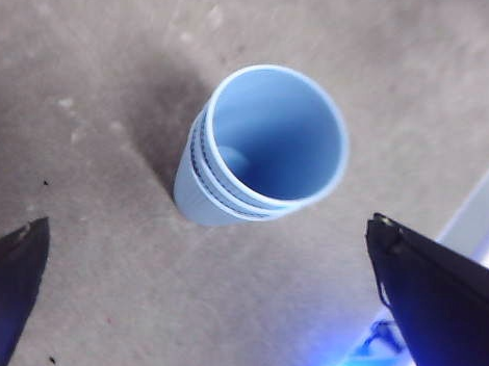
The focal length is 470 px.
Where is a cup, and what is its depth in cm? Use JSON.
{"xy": [266, 151], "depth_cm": 34.3}
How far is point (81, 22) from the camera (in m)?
0.42
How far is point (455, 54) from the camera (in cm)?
53.0
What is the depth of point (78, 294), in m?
0.09
